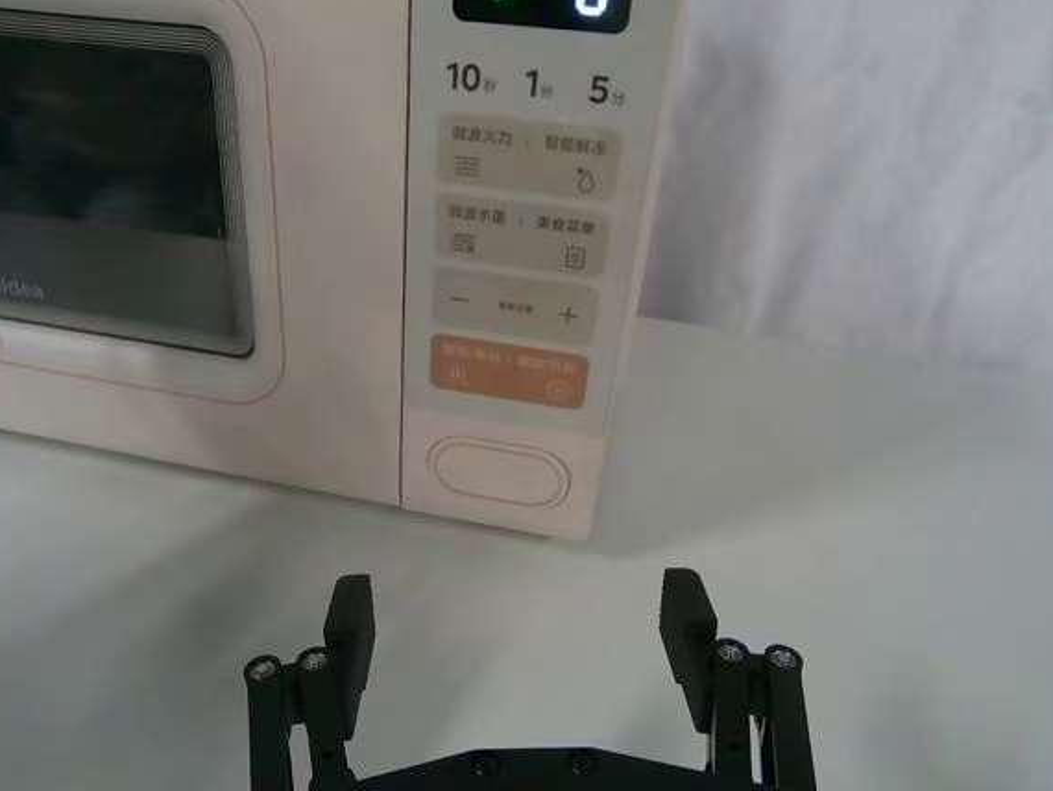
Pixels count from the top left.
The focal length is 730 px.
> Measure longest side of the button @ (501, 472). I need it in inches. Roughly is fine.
2
